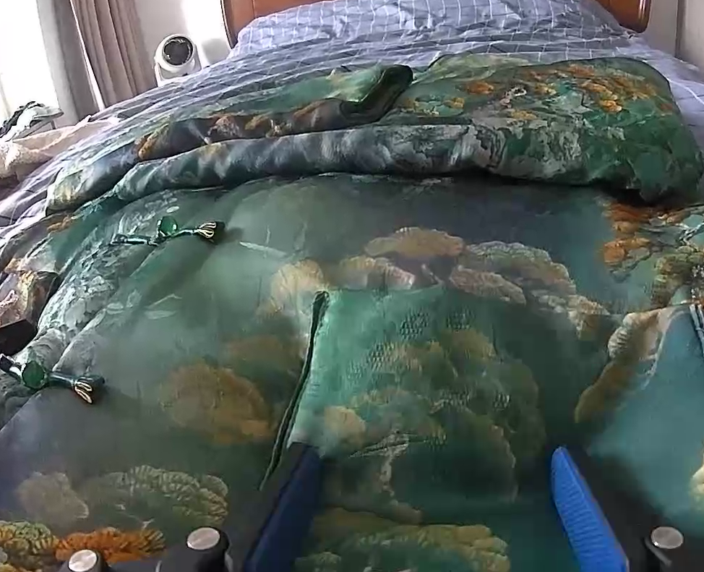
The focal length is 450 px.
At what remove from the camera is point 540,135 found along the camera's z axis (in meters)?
0.186

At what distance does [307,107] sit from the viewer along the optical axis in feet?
0.872

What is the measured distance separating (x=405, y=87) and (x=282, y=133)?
11.0cm

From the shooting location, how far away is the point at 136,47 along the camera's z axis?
202.8 centimetres

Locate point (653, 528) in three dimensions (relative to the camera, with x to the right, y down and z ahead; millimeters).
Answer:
(53, 44, 58)

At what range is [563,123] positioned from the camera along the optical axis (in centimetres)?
19.4

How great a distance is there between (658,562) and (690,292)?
0.093 m

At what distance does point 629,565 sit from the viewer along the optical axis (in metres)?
0.051

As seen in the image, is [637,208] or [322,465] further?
[637,208]

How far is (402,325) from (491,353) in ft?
0.078

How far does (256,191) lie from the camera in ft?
0.726

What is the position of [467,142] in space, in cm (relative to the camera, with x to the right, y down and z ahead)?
(5.1, -6.8, 19.5)

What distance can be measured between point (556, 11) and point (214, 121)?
1.270 meters

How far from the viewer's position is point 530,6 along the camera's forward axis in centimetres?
109.1

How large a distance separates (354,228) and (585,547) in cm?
12.9

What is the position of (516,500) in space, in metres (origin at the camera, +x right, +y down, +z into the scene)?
(0.035, 0.047, 0.084)

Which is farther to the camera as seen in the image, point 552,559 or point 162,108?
point 162,108

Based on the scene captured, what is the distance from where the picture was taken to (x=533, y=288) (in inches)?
4.87

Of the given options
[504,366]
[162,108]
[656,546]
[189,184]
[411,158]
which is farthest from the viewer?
[162,108]

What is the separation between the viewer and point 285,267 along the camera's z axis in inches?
6.02

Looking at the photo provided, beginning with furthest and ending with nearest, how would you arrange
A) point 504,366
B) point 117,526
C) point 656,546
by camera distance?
point 504,366 → point 117,526 → point 656,546

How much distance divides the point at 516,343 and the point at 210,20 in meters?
2.410
